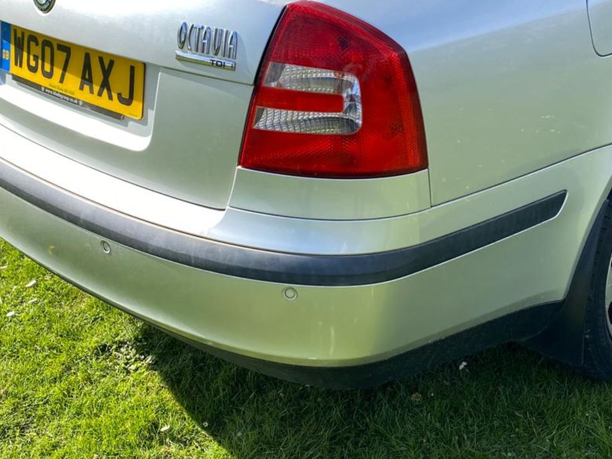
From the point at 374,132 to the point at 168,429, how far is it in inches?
47.8

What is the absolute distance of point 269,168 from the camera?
179 centimetres

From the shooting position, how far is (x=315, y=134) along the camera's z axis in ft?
5.71

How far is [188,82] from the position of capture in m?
1.86

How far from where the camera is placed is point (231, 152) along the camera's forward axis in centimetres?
182

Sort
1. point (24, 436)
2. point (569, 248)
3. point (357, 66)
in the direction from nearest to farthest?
point (357, 66) → point (569, 248) → point (24, 436)

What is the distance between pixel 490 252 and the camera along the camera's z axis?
6.31 ft

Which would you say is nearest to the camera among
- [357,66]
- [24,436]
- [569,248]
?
[357,66]

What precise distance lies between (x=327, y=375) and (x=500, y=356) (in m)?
0.93

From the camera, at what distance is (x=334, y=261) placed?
5.75 feet

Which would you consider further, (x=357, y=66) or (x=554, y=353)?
(x=554, y=353)

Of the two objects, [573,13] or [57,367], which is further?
[57,367]

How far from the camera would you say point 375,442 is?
2.42 meters

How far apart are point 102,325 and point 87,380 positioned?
269mm

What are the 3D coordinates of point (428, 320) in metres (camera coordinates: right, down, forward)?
(0.26, 0.19, 1.89)

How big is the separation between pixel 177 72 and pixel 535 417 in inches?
53.2

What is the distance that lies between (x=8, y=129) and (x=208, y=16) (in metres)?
0.88

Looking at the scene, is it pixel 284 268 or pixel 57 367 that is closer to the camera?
pixel 284 268

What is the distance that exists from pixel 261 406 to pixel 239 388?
0.12 meters

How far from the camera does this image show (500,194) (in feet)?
6.20

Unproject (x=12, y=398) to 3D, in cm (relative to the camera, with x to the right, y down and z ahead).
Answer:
(-82, 47, 273)

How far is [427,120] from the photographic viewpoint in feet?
5.68

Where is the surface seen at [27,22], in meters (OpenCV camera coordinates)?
(-0.67, -0.50, 2.23)
